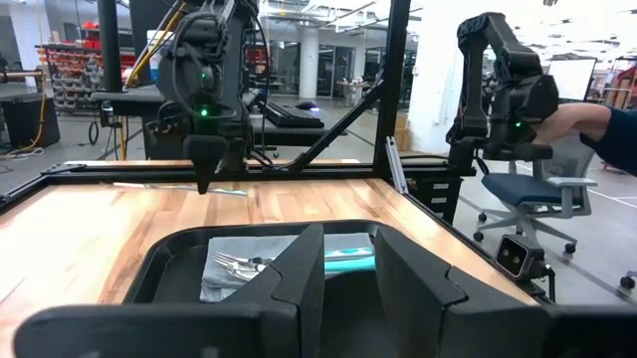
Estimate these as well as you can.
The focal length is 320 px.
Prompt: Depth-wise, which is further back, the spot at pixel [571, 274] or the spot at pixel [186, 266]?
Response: the spot at pixel [571, 274]

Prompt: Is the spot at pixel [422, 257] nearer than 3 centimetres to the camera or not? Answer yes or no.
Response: no

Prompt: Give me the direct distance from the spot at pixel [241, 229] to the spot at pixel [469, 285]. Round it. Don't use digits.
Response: forty-five centimetres

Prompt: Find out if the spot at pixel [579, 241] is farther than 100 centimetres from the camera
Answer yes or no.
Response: yes

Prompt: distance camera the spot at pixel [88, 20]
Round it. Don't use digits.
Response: four hundred twenty-one centimetres

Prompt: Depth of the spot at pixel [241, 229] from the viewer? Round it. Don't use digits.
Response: forty-nine centimetres

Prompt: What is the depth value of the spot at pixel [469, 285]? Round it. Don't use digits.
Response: six centimetres

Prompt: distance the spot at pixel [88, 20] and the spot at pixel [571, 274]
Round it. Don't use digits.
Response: five hundred eighty centimetres

